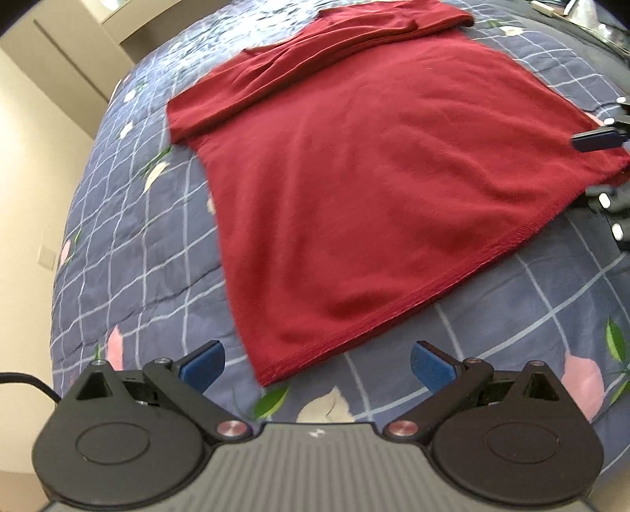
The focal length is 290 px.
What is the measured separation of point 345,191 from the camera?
220 mm

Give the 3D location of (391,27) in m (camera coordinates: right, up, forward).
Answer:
(0.106, 0.352, 0.299)

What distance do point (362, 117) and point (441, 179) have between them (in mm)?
103

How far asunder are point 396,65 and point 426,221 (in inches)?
8.29

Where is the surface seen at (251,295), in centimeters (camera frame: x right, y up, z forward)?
(-4.9, -1.7, 21.4)

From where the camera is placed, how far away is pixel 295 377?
192 millimetres

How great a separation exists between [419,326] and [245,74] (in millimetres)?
397

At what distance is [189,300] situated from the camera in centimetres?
24.5

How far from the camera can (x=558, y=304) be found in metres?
0.140

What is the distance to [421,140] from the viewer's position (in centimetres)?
21.5

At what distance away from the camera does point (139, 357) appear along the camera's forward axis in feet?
0.782

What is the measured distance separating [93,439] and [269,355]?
5.99 inches

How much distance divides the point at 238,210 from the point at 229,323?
98 millimetres

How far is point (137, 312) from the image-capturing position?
262mm

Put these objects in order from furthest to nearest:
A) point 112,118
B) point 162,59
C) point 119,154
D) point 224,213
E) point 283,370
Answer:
1. point 162,59
2. point 112,118
3. point 119,154
4. point 224,213
5. point 283,370

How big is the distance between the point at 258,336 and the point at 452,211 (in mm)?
161

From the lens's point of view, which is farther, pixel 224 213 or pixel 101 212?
pixel 101 212

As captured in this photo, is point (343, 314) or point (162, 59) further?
point (162, 59)

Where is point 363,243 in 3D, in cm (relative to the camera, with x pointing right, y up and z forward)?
(3.1, 2.0, 19.9)

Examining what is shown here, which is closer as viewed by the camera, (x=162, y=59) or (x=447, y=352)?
(x=447, y=352)

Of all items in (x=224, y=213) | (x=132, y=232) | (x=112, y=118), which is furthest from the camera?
(x=112, y=118)

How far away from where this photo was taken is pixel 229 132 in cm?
30.2

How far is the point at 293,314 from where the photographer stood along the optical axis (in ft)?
0.662
